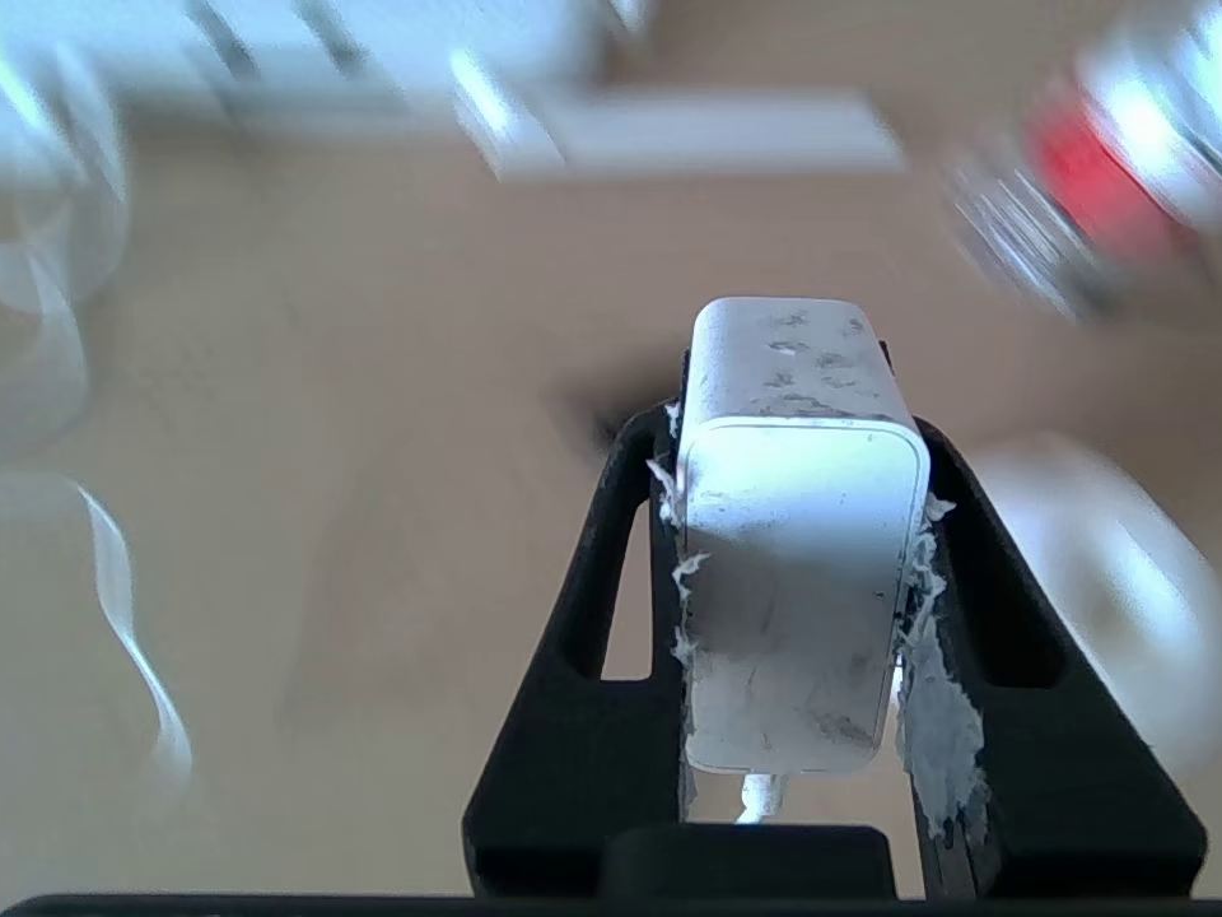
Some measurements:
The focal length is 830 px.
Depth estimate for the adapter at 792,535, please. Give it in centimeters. Depth: 10.2 centimeters.
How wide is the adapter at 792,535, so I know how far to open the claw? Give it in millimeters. Looks like 31 millimeters.
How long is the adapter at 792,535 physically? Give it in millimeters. Best guess, 71 millimeters.
